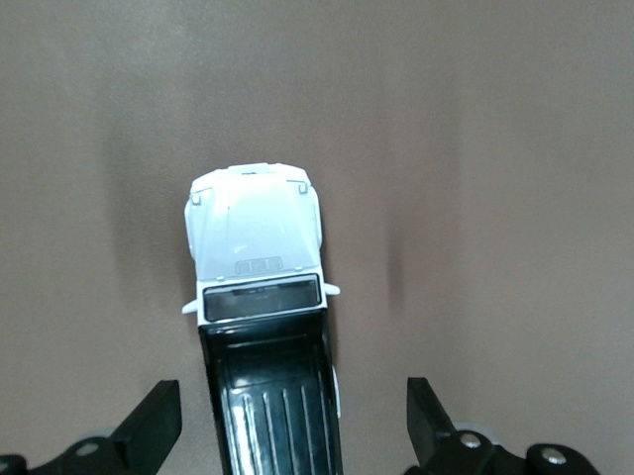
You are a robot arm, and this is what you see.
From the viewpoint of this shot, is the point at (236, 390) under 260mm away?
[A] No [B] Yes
B
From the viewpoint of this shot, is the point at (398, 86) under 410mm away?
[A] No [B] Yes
B
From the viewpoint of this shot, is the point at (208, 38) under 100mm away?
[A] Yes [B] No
B
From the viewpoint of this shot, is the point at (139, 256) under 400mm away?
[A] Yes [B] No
A
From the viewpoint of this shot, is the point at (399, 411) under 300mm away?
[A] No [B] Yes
B
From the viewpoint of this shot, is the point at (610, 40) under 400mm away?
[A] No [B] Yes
B
